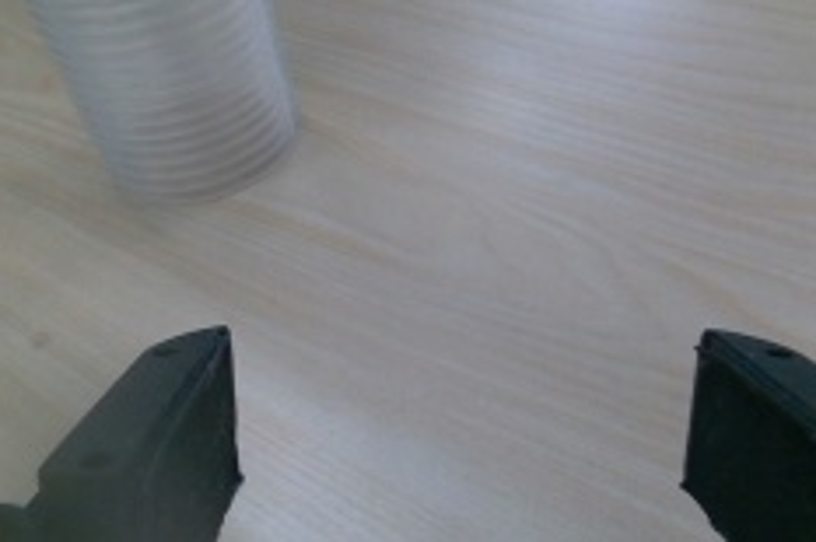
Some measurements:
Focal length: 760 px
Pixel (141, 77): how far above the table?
About 2 inches

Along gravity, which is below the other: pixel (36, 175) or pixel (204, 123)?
Pixel (36, 175)

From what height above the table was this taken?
About 6 inches

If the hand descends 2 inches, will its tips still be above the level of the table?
Yes

